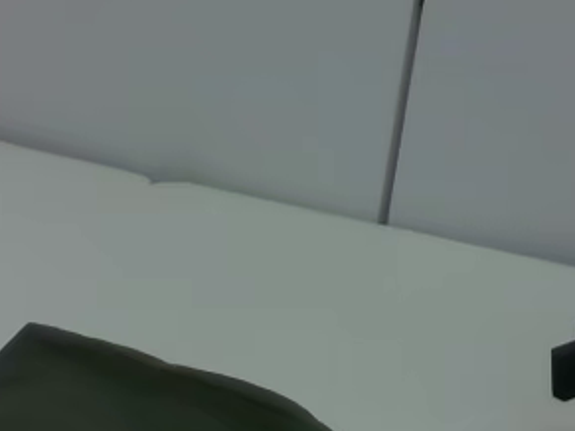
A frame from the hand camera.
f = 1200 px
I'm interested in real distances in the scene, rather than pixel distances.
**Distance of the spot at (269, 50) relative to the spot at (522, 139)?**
They're about 18.1 cm apart.

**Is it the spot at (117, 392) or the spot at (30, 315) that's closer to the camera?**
The spot at (117, 392) is nearer.

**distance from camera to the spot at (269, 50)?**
Roughly 83.8 cm from the viewpoint.

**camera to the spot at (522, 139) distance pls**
79.4 cm or so.

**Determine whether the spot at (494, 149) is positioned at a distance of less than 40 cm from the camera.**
no

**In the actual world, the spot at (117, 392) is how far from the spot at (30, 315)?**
~10.6 cm

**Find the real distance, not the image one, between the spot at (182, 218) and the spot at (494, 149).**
Just about 20.8 cm.

